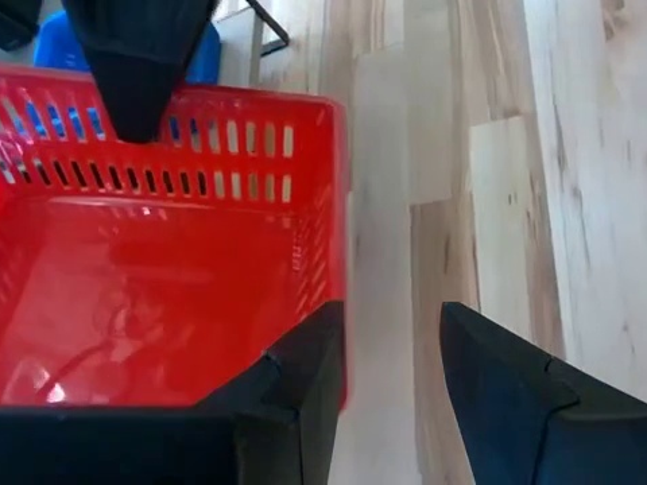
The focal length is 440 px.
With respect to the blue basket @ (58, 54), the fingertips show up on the right side of the frame.
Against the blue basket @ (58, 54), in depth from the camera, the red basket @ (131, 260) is closer.
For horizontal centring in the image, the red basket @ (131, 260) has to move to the right.
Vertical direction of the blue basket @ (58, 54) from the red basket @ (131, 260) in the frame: up
